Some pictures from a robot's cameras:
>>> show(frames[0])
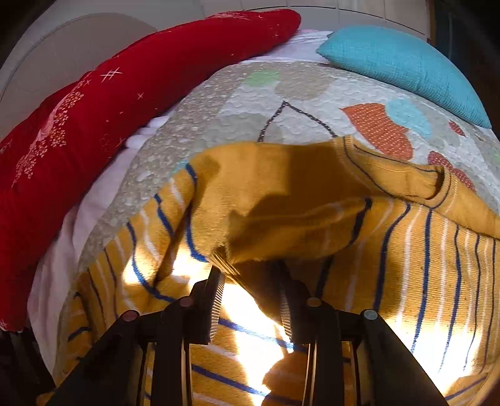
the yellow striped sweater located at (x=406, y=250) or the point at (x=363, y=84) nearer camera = yellow striped sweater located at (x=406, y=250)
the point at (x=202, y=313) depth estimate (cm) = 7.2
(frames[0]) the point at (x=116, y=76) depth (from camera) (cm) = 19.6
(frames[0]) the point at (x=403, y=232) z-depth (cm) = 10.4
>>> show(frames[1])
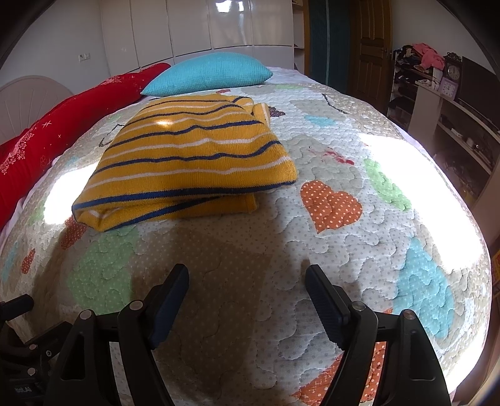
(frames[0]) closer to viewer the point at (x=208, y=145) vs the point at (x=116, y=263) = point at (x=116, y=263)
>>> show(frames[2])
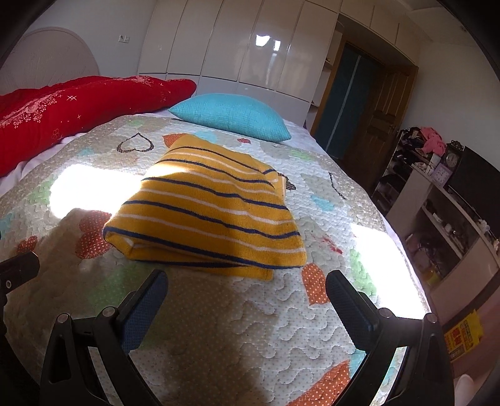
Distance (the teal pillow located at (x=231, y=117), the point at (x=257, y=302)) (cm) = 58.1
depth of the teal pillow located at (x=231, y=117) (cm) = 58.3
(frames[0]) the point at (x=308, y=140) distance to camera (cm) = 19.9
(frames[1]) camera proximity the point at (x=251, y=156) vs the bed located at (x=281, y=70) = point at (x=251, y=156)
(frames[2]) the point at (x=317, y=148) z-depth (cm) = 83.3
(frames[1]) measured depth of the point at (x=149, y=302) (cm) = 7.2
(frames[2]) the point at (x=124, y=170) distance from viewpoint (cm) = 31.3
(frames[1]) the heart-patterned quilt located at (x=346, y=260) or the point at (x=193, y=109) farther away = point at (x=193, y=109)
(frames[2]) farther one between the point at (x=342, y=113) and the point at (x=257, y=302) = point at (x=342, y=113)
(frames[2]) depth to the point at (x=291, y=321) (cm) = 17.0
